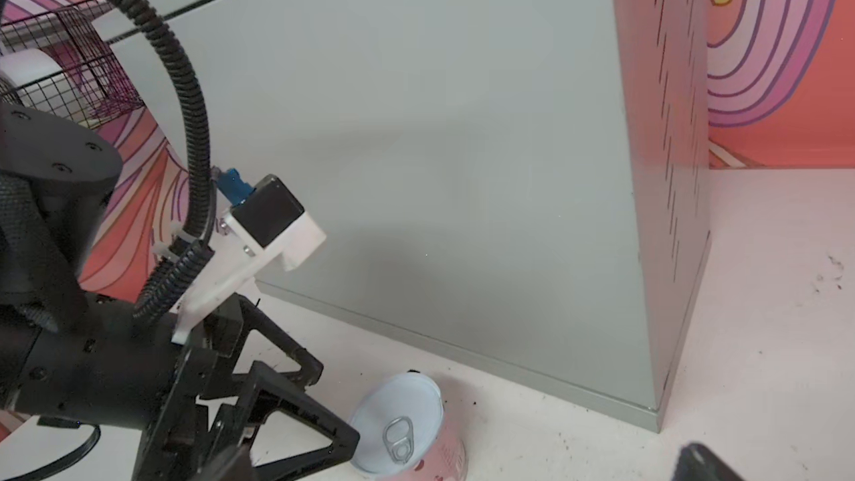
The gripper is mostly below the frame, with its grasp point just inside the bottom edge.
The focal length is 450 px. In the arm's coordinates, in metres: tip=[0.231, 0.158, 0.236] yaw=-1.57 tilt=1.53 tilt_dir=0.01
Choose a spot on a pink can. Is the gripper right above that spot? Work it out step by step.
Pink can: pixel (413, 467)
Spot straight below the gripper: below the picture
Error right in the picture ≈ -0.077 m
Error up in the picture ≈ 0.122 m
Picture right, in the arm's axes = (cos(yaw), sin(yaw)) = (cos(-1.57), sin(-1.57)) = (0.001, -1.000)
Picture up, in the arm's axes = (-sin(yaw), cos(yaw)) = (1.000, 0.001)
Move = error right × picture right + error up × picture up = -0.077 × (0.001, -1.000) + 0.122 × (1.000, 0.001) = (0.122, 0.077) m
New position = tip + move = (0.231, 0.158) + (0.122, 0.077) = (0.353, 0.235) m
Distance to move = √(0.122² + 0.077²) = 0.144 m
Lined up (within 0.02 m)? 0.144 ≥ 0.02, so no
